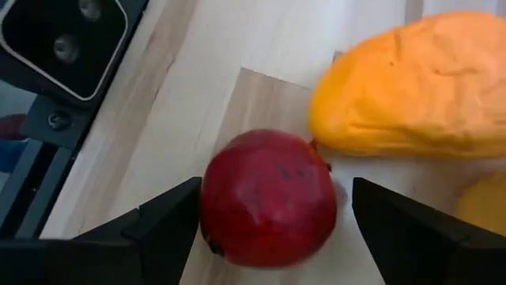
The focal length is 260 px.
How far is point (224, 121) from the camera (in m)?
0.117
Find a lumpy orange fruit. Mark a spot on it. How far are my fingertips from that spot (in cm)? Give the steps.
Where the fingertips would meet: pixel (278, 187), depth ≈ 10.9 cm
Lumpy orange fruit: pixel (411, 87), depth ≈ 8.3 cm
Forward = object depth - fingertip depth = 8.3 - 10.9 = -2.6 cm
Right of the fingertips ≈ 4.1 cm
Down from the fingertips ≈ -3.7 cm
Total distance = sqrt(forward^2 + right^2 + down^2) = sqrt((-2.6)^2 + 4.1^2 + (-3.7)^2) = 6.1 cm
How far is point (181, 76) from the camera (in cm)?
11.9
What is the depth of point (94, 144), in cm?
11.0
